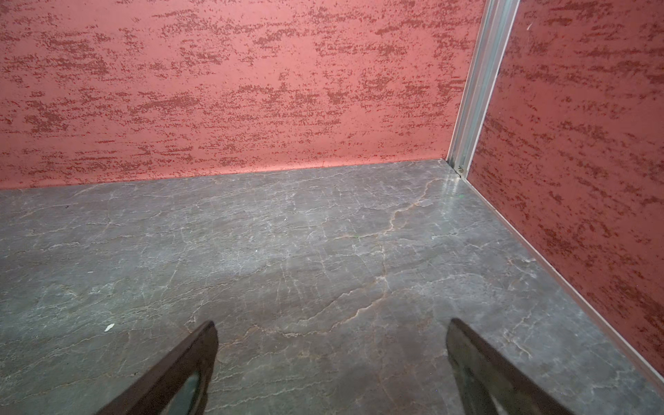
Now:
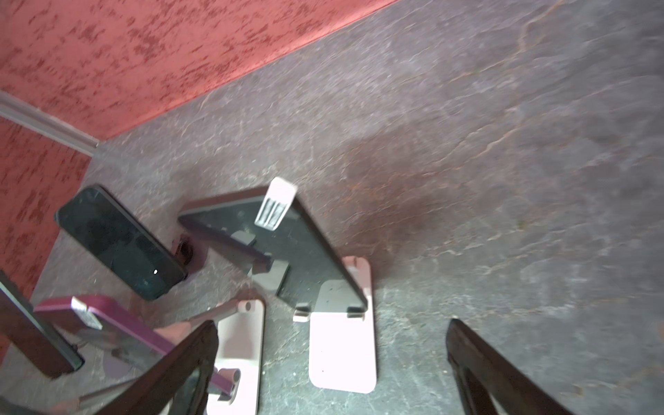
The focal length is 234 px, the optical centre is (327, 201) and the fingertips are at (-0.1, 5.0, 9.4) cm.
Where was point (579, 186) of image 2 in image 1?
[437, 381]
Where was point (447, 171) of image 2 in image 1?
[312, 335]
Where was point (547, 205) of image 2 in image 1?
[407, 404]
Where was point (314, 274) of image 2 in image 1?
out of view
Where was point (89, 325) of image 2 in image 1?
out of view
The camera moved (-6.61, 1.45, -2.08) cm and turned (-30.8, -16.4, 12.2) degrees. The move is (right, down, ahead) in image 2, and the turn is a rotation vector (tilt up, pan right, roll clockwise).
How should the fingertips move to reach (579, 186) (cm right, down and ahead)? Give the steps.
Match in image 1: (437, 381)
Lens distortion: small
With the camera's turn undone = (437, 381) rotated by (30.8, 16.4, -12.2) degrees = (523, 214)
Disparity in x = 523 - 579 = -56 px
Pixels from centre = 523 - 327 = 196 px
Depth = (focal length * move right - pixels from centre * move ahead) / disparity = (234 * (-6.61) - 196 * (-2.08)) / (-56) = (-1546.74 - (-407.68)) / (-56) = -1139.06 / (-56) = 20.3 cm
Right of the camera = (x - centre x) * depth / focal length = (579 - 327) * 20.3 / 234 = 21.9 cm
Down from the camera = (y - centre y) * depth / focal length = (186 - 201) * 20.3 / 234 = -1.3 cm
From the fingertips = (right, down, depth) - fingertips = (21.9, -1.3, 20.3) - (-0.1, 5.0, 9.4) = (22.0, -6.3, 10.9) cm
If I closed now, would that point be between the fingertips? no
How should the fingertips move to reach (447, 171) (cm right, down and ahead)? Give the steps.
Match in image 1: (312, 335)
Lens distortion: small
With the camera's turn undone = (312, 335) rotated by (30.8, 16.4, -12.2) degrees = (392, 192)
Disparity in x = 392 - 447 = -55 px
Pixels from centre = 392 - 327 = 65 px
Depth = (focal length * move right - pixels from centre * move ahead) / disparity = (234 * (-6.61) - 65 * (-2.08)) / (-55) = (-1546.74 - (-135.2)) / (-55) = -1411.54 / (-55) = 25.7 cm
Right of the camera ~ 13.1 cm
Down from the camera ~ -3.1 cm
From the fingertips = (right, down, depth) - fingertips = (13.1, -3.1, 25.7) - (-0.1, 5.0, 9.4) = (13.2, -8.1, 16.3) cm
If I closed now, would that point be between the fingertips? no
